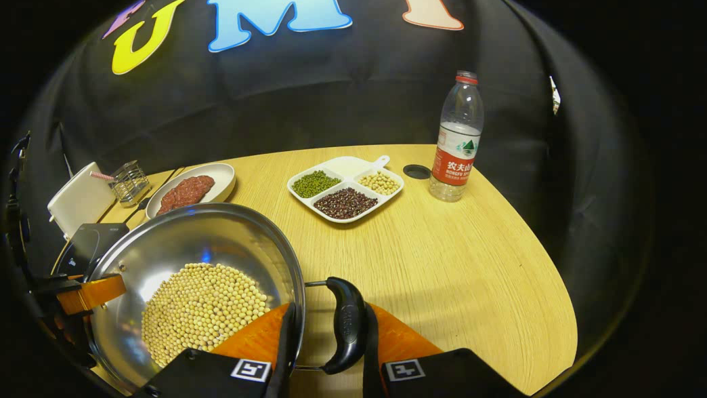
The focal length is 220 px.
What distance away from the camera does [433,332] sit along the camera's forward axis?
0.524 feet

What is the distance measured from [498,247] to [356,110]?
442 millimetres

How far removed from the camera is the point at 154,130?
1.354 ft

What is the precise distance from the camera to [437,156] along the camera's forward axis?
0.317 metres

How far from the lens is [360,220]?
30.1 cm

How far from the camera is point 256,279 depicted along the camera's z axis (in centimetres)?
18.6

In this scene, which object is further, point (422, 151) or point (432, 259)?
point (422, 151)

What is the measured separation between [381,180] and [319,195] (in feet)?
0.375

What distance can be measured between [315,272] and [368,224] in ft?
0.346

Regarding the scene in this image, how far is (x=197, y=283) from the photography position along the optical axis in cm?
17.6

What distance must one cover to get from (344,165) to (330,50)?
32.1cm

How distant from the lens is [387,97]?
0.476 metres

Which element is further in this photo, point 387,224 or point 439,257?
point 387,224

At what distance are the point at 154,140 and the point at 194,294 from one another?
610 millimetres

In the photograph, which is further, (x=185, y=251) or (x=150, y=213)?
(x=150, y=213)

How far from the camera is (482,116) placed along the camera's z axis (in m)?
0.250

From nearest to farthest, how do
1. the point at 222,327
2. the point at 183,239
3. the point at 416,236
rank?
the point at 222,327 < the point at 183,239 < the point at 416,236

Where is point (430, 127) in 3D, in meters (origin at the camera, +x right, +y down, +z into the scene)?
(0.209, -0.217, 0.531)

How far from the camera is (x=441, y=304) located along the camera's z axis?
0.611 ft

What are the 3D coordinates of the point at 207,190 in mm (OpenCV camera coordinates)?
(-293, -26, 368)

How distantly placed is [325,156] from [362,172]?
0.467 feet

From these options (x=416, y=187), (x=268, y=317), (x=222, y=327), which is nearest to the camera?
(x=268, y=317)

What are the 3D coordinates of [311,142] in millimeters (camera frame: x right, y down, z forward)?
(-103, -166, 529)
